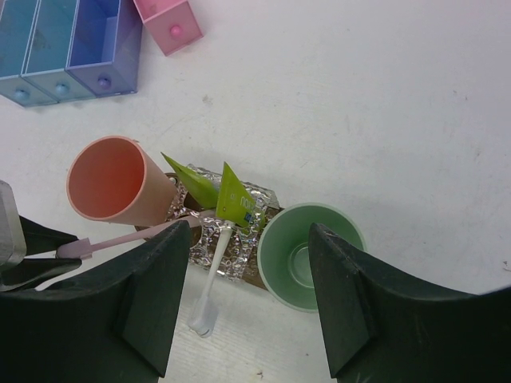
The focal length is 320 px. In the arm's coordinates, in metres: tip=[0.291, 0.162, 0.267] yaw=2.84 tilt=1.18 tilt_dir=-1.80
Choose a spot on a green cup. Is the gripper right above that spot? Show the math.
Green cup: at (283, 250)
Where the gripper would land: (286, 263)
Gap right in the picture: about -0.002 m
Gap up in the picture: about 0.013 m
Picture right, in the arm's axes = (cos(yaw), sin(yaw)) = (cos(2.84), sin(2.84)) = (-0.955, 0.297)
Picture up, in the arm's axes = (-sin(yaw), cos(yaw)) = (-0.297, -0.955)
Move = gap right * picture right + gap up * picture up = -0.002 * (-0.955, 0.297) + 0.013 * (-0.297, -0.955) = (-0.002, -0.013) m
Goal = tip + move = (0.291, 0.162) + (-0.002, -0.013) = (0.289, 0.149) m
Length of the move = sqrt((-0.002)^2 + (-0.013)^2) = 0.013 m
Lined up (within 0.02 m)? 0.013 < 0.02, so yes
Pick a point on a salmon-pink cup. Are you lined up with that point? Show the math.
Salmon-pink cup: at (116, 183)
Where the gripper would land: (286, 263)
Gap right in the picture: about -0.195 m
Gap up in the picture: about 0.092 m
Picture right, in the arm's axes = (cos(yaw), sin(yaw)) = (cos(2.84), sin(2.84)) = (-0.955, 0.297)
Picture up, in the arm's axes = (-sin(yaw), cos(yaw)) = (-0.297, -0.955)
Move = gap right * picture right + gap up * picture up = -0.195 * (-0.955, 0.297) + 0.092 * (-0.297, -0.955) = (0.159, -0.146) m
Goal = tip + move = (0.291, 0.162) + (0.159, -0.146) = (0.450, 0.016) m
Length of the move = sqrt(0.159^2 + (-0.146)^2) = 0.216 m
Lined up (within 0.02 m)? 0.216 >= 0.02, so no
